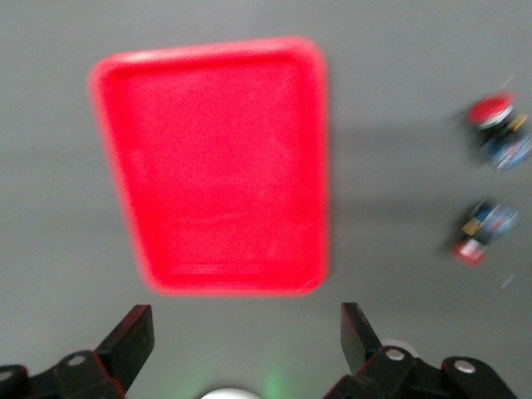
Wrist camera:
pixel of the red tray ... <217, 165>
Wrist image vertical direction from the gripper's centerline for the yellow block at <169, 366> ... No yellow block in view.
